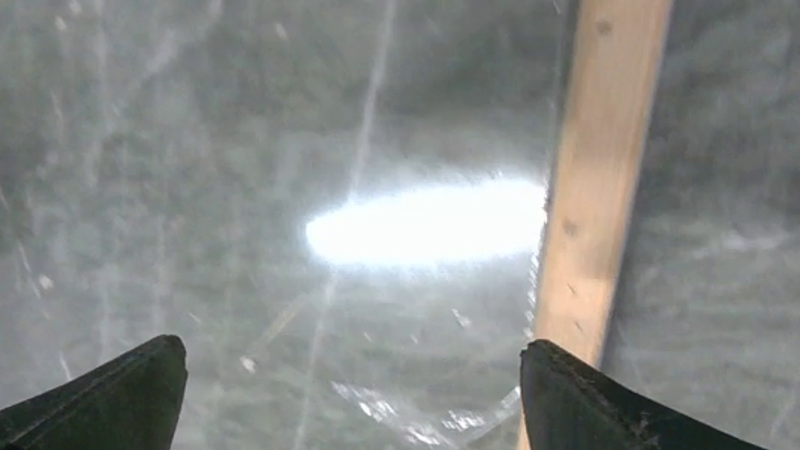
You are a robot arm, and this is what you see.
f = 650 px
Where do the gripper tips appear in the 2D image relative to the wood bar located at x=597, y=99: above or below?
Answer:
Below.
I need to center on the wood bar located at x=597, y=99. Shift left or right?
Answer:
Right.
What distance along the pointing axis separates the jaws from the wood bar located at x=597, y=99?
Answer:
Around 58 mm.
